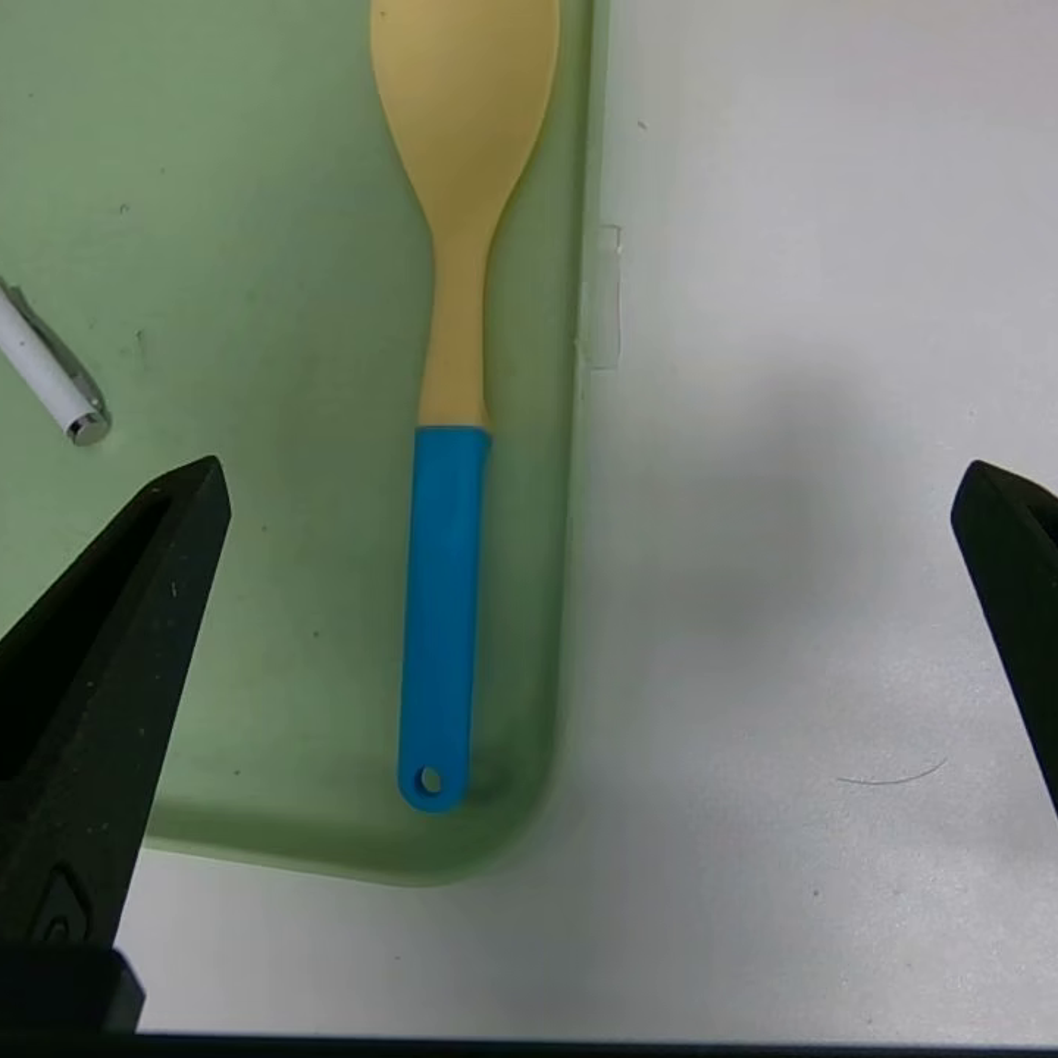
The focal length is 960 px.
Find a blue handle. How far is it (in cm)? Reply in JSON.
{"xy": [454, 445], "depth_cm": 19.3}
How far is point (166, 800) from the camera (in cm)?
22.2
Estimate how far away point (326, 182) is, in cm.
21.6
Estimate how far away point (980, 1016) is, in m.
0.186
